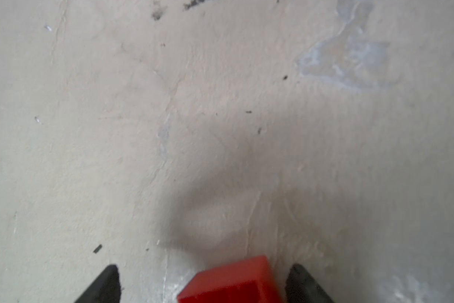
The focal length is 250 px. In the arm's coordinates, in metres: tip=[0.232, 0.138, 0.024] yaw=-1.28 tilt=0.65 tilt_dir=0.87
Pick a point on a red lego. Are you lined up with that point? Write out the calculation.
Red lego: at (228, 300)
Going straight down, the gripper lands at: (201, 286)
Gap right in the image ≈ 0.012 m
Gap up in the image ≈ -0.002 m
Image right, in the arm's axes = (cos(yaw), sin(yaw)) = (cos(-1.28), sin(-1.28)) = (0.287, -0.958)
Image up, in the arm's axes = (-sin(yaw), cos(yaw)) = (0.958, 0.287)
Move = gap right × image right + gap up × image up = 0.012 × (0.287, -0.958) + (-0.002) × (0.958, 0.287) = (0.002, -0.012) m
Goal = tip + move = (0.232, 0.138) + (0.002, -0.012) = (0.234, 0.126) m
Distance to move = √(0.002² + (-0.012)²) = 0.012 m
Lined up (within 0.02 m)? 0.012 < 0.02, so yes
